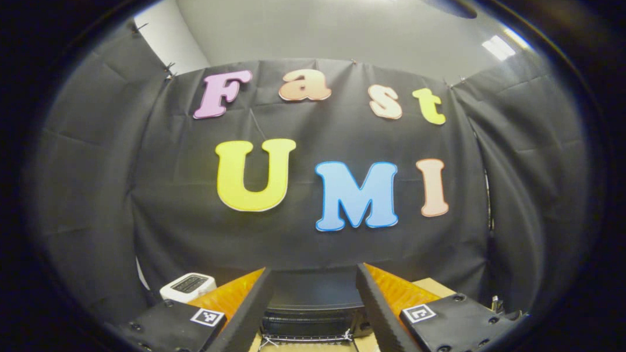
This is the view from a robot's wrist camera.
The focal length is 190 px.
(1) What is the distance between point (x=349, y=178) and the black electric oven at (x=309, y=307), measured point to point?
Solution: 56.3 centimetres.
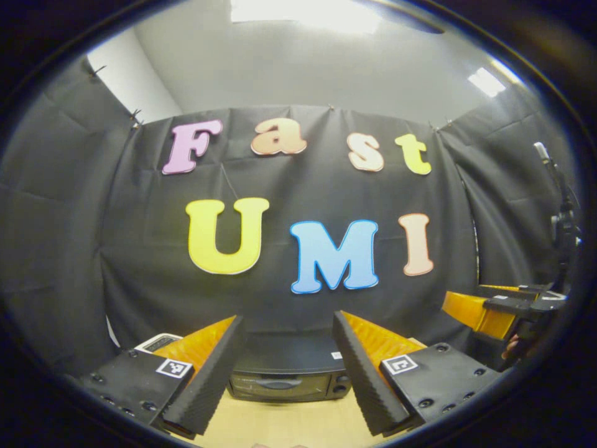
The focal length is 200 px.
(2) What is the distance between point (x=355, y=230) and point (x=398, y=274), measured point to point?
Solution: 31.0 centimetres.
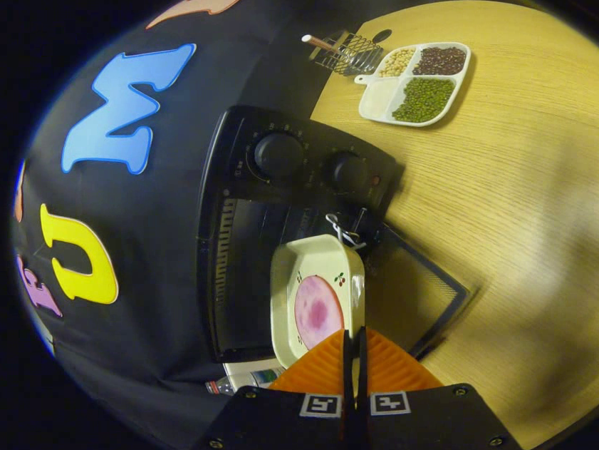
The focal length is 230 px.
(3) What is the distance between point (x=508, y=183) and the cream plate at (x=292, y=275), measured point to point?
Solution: 22.9 centimetres.
